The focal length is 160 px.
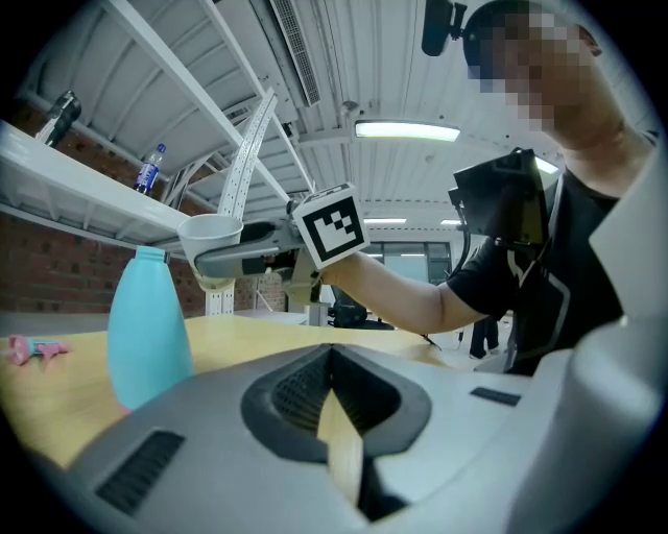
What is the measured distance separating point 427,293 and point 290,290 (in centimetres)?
22.9

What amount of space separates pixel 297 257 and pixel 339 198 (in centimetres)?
7.2

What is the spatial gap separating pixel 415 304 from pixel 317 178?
121.50 inches

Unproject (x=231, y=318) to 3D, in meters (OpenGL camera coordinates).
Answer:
(-0.317, -0.160, -0.428)

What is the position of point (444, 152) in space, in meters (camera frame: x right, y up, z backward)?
(1.731, 1.794, -1.833)

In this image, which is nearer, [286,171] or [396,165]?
[286,171]

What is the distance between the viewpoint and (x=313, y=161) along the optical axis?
7.507ft

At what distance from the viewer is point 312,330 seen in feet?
1.333

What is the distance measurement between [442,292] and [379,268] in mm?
139

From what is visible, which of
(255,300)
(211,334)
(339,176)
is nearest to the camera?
(211,334)

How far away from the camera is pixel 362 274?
0.765ft

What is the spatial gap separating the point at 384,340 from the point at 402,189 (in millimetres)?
3437

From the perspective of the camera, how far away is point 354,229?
6.26 inches

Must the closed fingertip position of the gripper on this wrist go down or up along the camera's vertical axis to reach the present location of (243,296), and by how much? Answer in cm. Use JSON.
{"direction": "down", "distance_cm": 24.0}

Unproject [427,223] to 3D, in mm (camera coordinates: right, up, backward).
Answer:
(2735, 1270, -4094)

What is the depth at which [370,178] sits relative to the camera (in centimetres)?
270.4

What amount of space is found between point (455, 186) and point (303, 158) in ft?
9.920

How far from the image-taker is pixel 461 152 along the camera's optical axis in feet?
5.664

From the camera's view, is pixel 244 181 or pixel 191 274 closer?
pixel 244 181

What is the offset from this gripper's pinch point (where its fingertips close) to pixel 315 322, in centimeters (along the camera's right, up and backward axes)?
(-25.8, -74.4, -206.5)

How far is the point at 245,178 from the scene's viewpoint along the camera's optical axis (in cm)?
57.0

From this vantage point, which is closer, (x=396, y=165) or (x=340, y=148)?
(x=340, y=148)

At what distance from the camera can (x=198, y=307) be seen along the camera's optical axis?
92.8cm

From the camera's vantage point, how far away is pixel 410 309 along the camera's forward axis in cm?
24.6

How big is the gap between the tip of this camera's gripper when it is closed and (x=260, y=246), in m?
0.123

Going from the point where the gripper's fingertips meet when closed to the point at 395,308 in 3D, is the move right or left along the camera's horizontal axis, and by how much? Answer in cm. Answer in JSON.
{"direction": "right", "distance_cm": 9.4}

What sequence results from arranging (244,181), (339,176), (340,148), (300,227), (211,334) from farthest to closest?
(339,176) → (340,148) → (244,181) → (211,334) → (300,227)
